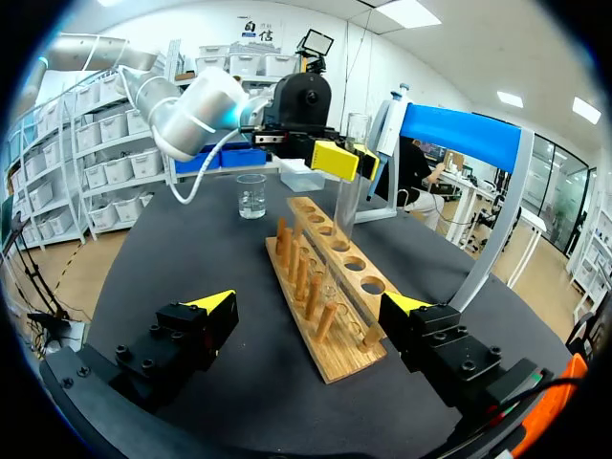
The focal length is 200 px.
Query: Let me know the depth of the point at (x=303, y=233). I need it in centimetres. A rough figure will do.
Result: About 38 centimetres.
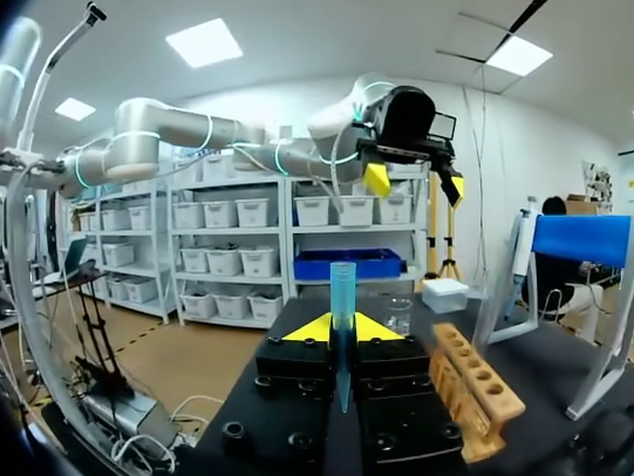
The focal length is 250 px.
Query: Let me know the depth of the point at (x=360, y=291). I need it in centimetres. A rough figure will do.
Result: About 227 centimetres.
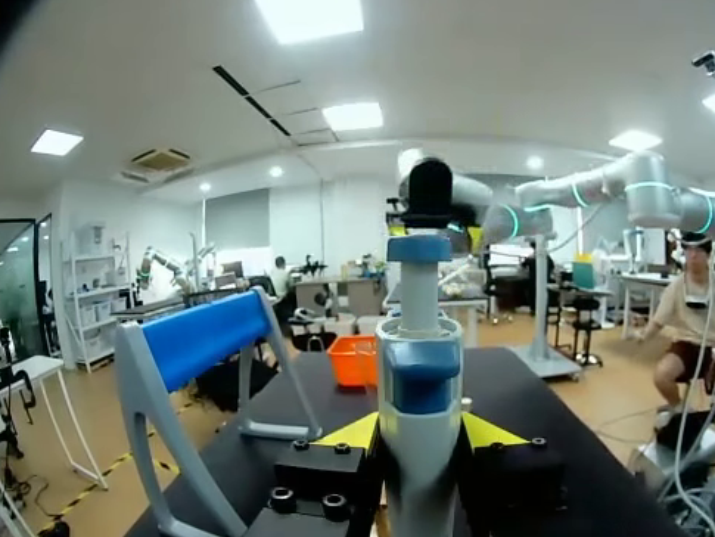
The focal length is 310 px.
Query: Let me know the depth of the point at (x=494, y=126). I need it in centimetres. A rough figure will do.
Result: About 336 centimetres.
